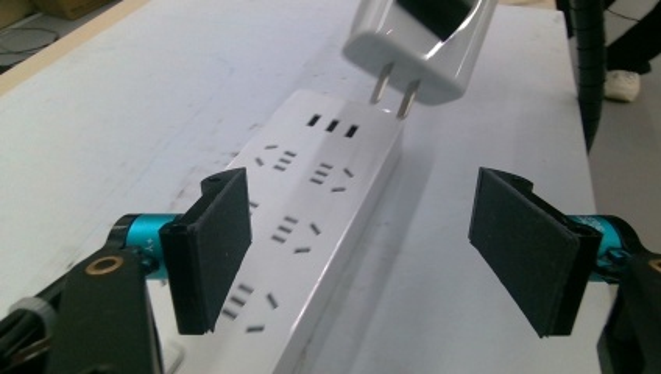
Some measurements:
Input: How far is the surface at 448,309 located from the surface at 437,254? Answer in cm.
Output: 3.2
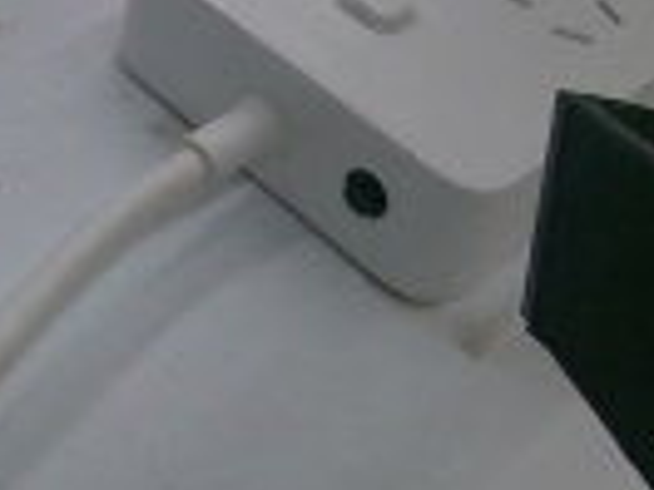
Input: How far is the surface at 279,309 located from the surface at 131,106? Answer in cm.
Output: 5.5
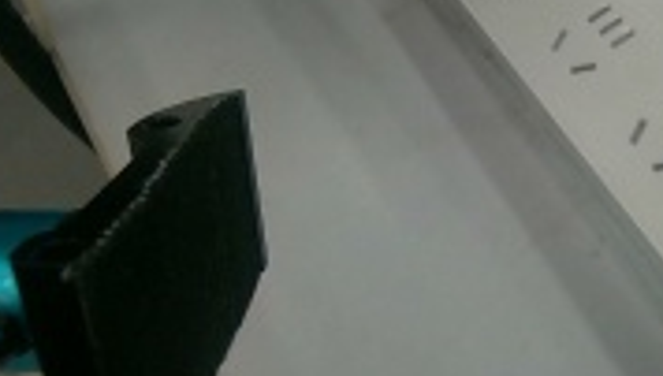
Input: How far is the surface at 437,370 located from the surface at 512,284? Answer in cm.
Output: 3.4
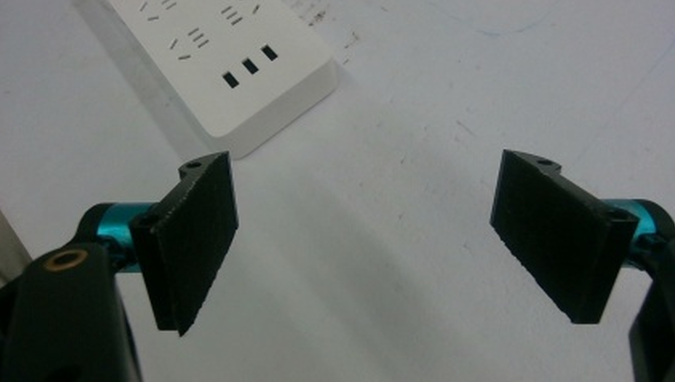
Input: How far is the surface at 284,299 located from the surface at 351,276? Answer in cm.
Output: 3.8
